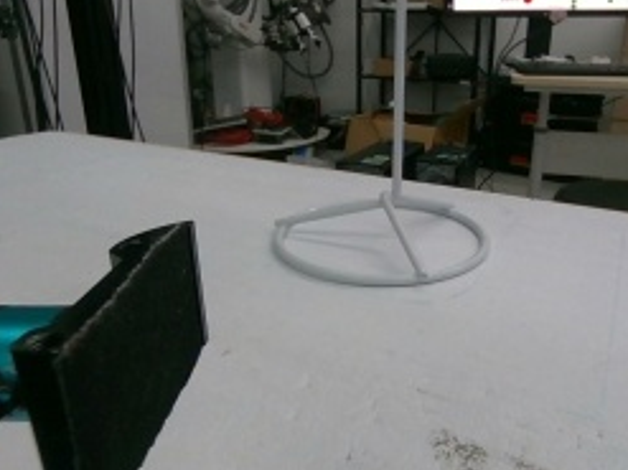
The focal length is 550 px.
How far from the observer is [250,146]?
2639mm

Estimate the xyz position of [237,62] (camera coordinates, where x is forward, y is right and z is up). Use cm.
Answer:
(280.1, -37.3, 86.4)

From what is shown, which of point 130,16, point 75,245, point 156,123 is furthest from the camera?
point 156,123

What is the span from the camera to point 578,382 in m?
0.21

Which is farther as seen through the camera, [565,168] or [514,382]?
[565,168]

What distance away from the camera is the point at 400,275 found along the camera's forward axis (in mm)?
306

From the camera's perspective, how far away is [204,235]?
1.223 feet

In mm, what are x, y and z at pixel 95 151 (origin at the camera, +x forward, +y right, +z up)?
(605, -227, 88)

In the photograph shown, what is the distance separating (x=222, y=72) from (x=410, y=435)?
286.3cm

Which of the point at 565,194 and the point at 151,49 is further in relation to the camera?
the point at 151,49

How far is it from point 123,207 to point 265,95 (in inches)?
108.57

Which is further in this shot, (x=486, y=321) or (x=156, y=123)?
(x=156, y=123)

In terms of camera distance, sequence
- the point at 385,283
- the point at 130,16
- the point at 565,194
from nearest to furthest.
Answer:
the point at 385,283
the point at 565,194
the point at 130,16

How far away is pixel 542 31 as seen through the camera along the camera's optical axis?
1.69m

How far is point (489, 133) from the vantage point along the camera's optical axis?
106.32 inches

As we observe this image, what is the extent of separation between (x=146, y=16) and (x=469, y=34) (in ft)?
6.04

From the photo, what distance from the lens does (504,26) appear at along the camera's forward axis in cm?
298.5

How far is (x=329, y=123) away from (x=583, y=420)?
9.800 feet

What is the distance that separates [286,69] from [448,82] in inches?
39.84

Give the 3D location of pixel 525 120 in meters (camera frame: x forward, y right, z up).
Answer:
(2.572, 1.020, 0.554)

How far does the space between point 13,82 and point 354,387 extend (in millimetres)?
1775

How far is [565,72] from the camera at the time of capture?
1362mm

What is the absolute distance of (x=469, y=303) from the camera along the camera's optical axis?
0.27 metres
